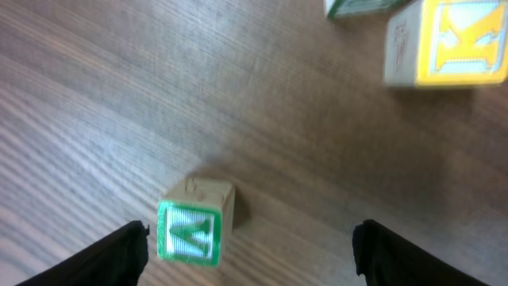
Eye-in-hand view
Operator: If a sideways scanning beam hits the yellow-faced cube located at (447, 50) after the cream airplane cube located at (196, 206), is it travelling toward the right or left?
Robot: Right
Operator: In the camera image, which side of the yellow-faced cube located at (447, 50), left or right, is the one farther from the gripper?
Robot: Right
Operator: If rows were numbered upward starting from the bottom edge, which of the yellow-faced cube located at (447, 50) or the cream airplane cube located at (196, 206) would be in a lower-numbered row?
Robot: The cream airplane cube
